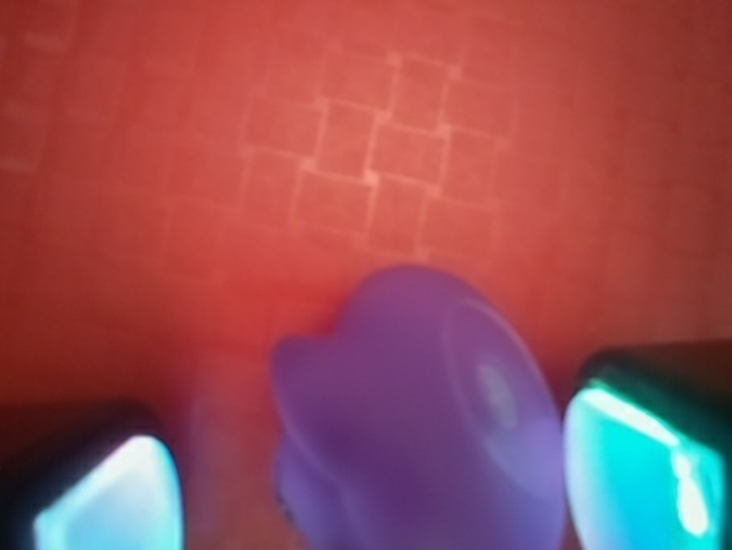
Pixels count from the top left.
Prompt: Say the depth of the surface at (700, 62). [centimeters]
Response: 7.6 centimeters

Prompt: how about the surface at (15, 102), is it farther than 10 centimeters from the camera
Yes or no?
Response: No

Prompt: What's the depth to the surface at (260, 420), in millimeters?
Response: 70 millimeters

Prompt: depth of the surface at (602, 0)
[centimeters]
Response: 7.4 centimeters

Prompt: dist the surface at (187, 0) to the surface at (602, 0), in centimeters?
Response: 5.9 centimeters

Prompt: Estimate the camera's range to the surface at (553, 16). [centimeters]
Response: 7.3 centimeters

